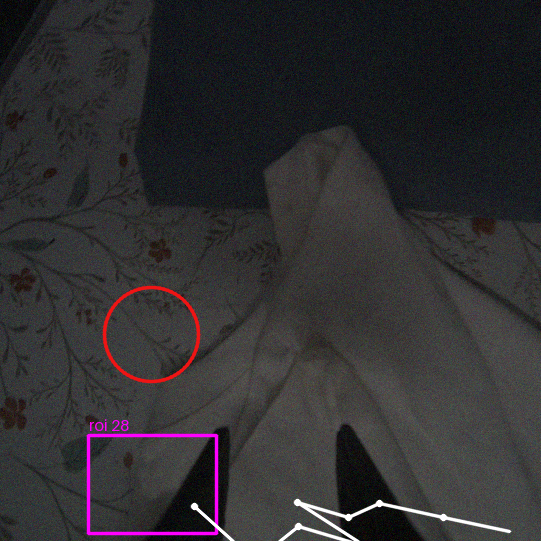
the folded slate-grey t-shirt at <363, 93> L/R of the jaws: right
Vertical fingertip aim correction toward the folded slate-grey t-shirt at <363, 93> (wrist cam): up
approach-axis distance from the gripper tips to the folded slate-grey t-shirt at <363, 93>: 12.9 centimeters
